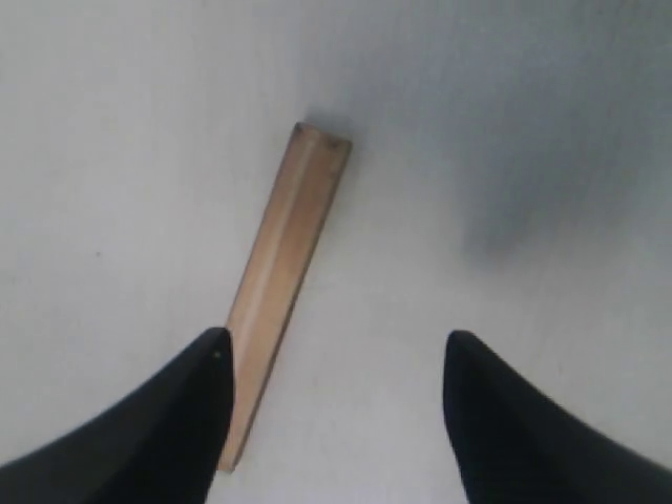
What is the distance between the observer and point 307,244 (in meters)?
0.164

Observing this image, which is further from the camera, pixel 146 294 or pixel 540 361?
pixel 146 294

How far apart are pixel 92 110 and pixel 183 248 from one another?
63 mm

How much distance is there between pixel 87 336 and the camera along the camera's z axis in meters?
0.202

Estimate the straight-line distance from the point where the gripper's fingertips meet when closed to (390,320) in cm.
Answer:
5.4

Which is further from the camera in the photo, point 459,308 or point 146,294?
point 146,294

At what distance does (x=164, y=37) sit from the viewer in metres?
0.186

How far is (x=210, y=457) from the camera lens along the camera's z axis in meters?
0.105

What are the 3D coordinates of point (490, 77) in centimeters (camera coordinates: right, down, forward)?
(4.8, -4.6, 15.9)

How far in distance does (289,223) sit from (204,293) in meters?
0.048

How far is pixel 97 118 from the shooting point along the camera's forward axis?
196 mm

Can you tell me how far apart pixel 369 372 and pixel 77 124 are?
0.142 meters

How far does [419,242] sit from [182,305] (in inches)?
3.54

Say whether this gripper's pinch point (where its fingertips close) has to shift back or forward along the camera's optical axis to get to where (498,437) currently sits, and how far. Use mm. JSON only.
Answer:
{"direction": "back", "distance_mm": 32}

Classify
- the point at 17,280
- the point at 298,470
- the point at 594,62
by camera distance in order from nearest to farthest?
the point at 594,62 < the point at 298,470 < the point at 17,280

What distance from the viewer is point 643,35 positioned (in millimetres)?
148

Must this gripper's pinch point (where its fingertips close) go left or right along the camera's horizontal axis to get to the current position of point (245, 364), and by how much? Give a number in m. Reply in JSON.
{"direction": "left", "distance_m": 0.031}

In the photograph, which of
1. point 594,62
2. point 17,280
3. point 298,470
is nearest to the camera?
point 594,62

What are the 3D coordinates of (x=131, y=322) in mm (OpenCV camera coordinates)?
(-76, 36, 196)

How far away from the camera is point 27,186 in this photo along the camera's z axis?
205 millimetres

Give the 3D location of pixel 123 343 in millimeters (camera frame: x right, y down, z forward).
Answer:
(-80, 44, 198)

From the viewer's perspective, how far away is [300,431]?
0.181m

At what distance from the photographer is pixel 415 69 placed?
0.165 meters

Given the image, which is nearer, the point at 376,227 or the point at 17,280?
the point at 376,227

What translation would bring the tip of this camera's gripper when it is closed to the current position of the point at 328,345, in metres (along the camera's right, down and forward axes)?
(-0.004, 0.008, 0.057)

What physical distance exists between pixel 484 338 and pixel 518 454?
8.6 centimetres

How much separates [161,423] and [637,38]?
0.514 ft
